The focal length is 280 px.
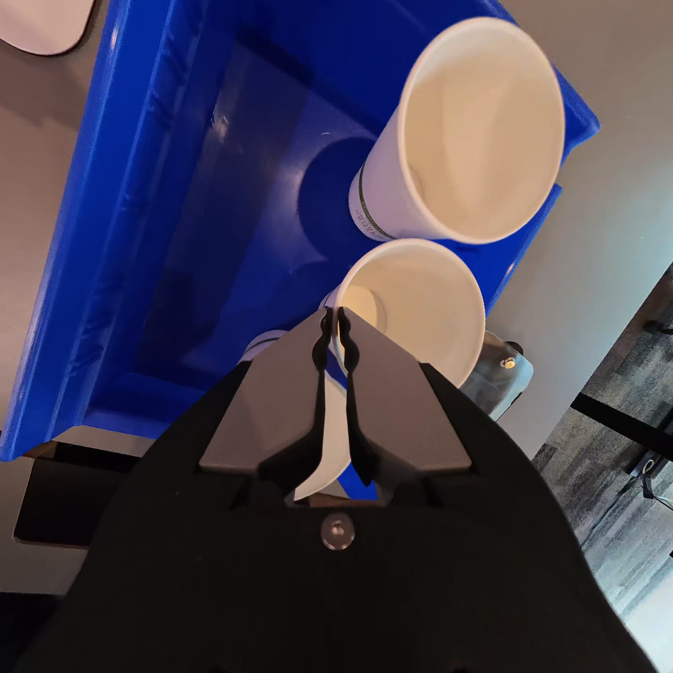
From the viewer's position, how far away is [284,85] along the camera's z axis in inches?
7.71

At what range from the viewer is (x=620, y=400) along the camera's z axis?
1.583 m

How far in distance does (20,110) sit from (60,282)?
0.477ft

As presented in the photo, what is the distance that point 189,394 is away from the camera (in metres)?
0.242

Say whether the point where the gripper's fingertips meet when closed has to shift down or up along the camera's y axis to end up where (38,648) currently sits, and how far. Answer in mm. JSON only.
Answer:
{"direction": "down", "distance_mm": 59}

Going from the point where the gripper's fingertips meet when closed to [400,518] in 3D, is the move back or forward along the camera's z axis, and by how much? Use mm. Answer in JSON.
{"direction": "back", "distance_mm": 101}

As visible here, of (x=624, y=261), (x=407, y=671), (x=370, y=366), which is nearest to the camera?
(x=407, y=671)

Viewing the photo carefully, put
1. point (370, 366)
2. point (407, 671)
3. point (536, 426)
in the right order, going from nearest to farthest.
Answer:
1. point (407, 671)
2. point (370, 366)
3. point (536, 426)

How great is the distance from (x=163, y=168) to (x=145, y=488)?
172mm

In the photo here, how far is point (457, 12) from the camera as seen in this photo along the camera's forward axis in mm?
128

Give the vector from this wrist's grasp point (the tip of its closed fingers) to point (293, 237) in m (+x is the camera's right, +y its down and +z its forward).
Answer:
(-0.035, -0.065, 0.076)

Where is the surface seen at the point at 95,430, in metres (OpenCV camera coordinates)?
(-0.207, 0.080, 0.242)

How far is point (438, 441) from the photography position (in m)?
0.070

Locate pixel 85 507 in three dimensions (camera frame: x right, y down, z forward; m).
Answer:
(-0.232, 0.157, 0.261)

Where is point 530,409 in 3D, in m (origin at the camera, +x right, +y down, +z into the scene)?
(0.242, 0.091, 0.353)

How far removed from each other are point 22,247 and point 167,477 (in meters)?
0.239

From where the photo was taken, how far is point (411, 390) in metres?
0.084

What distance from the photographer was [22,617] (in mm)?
408

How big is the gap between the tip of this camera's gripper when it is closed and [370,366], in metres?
0.065

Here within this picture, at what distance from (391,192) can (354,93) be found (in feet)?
0.384

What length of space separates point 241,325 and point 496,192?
0.663 feet

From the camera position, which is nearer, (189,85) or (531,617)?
(531,617)

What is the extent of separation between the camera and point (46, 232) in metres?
0.193

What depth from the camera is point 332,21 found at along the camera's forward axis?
0.156 metres

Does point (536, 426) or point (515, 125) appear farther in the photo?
point (536, 426)

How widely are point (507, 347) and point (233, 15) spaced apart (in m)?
0.335
